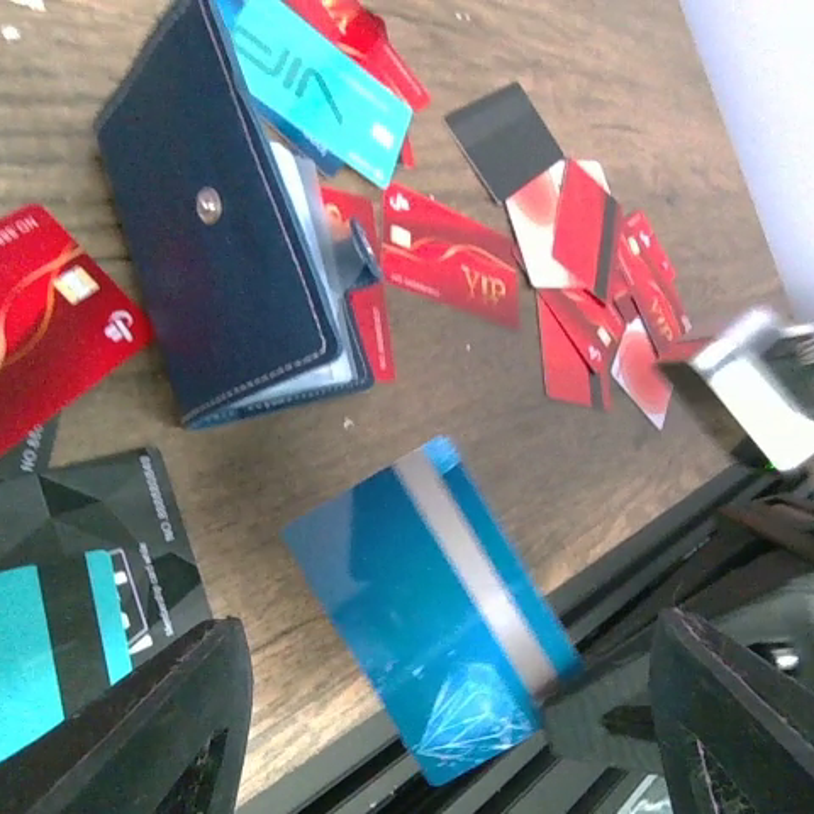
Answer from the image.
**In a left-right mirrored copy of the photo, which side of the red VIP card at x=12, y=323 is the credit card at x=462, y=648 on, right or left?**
left

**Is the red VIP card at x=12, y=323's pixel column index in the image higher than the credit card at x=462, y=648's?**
no

